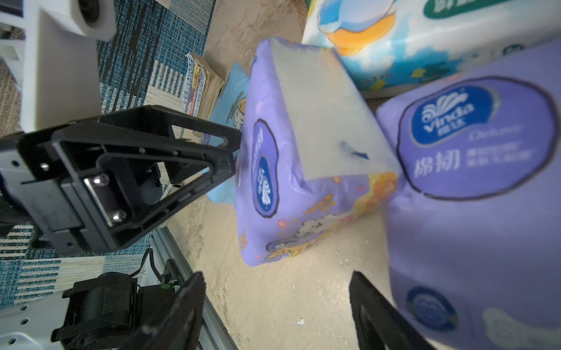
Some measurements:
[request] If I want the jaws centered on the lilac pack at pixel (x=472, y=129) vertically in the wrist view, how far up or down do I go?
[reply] 70 mm up
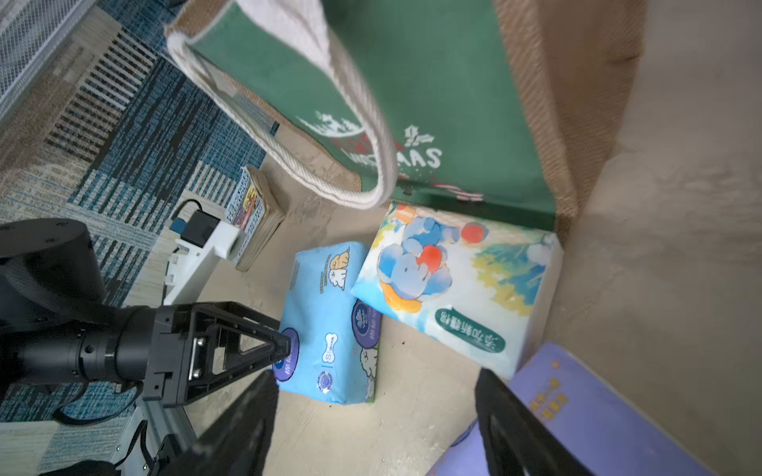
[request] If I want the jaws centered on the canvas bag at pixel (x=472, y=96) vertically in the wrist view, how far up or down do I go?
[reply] 86 mm up
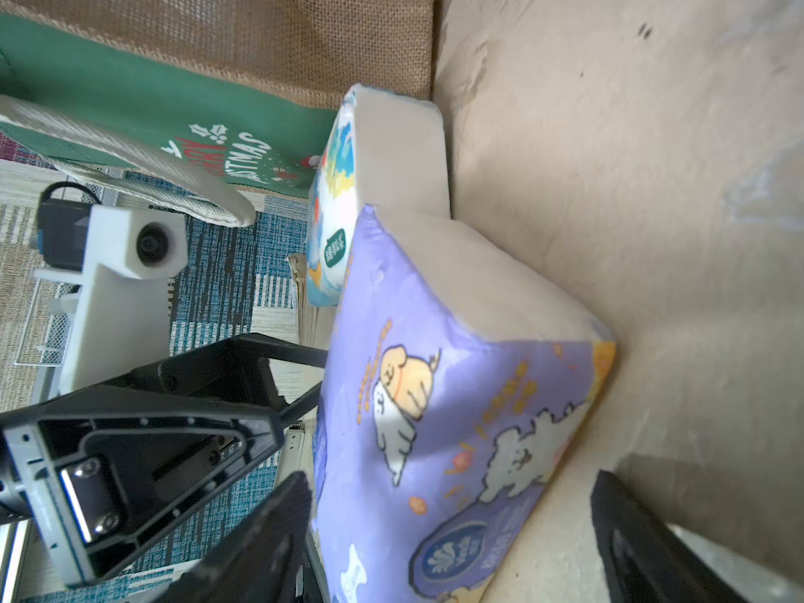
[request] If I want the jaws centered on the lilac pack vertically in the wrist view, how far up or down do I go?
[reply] 43 mm up
